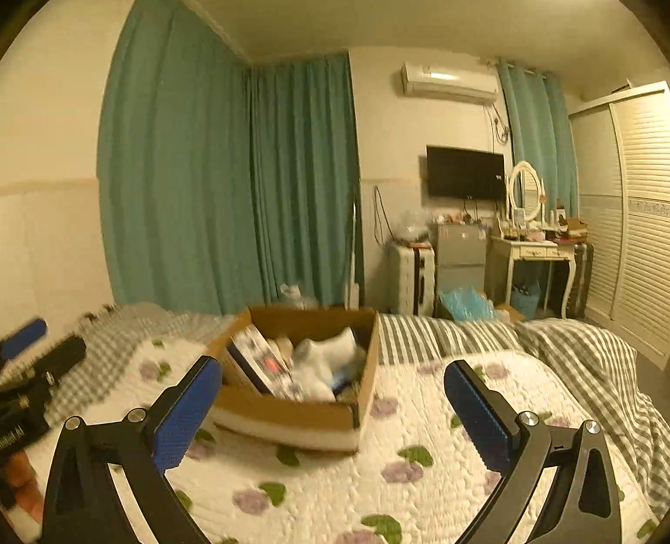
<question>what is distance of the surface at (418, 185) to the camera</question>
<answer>Approximately 2.0 m.</answer>
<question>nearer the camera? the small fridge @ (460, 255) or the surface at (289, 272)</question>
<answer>The small fridge @ (460, 255).</answer>
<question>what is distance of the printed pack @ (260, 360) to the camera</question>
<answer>Approximately 0.3 m.</answer>
